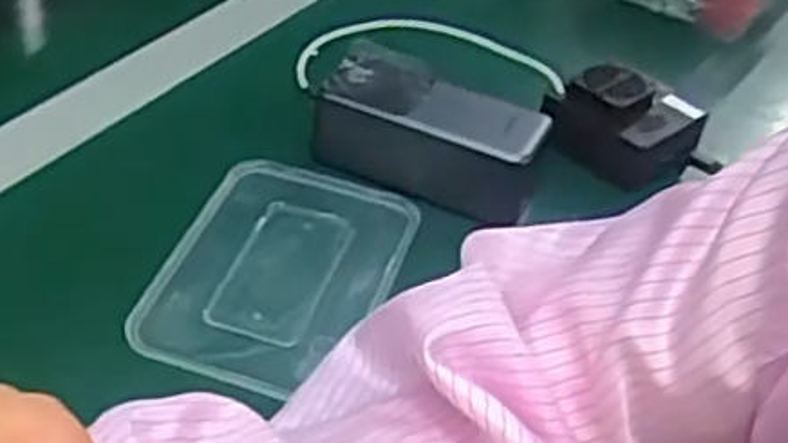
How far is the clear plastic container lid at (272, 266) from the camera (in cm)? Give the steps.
Edge pixels: (346, 179), (207, 379)
Real size ≈ 13.1 cm
Apparent size = √((346 − 207)² + (379 − 179)²) = 244 px
Focal length ≈ 1050 px
Distance from the camera = focal length × real size ÷ apparent size = 1050 × 13.1 ÷ 244 = 56.4 cm
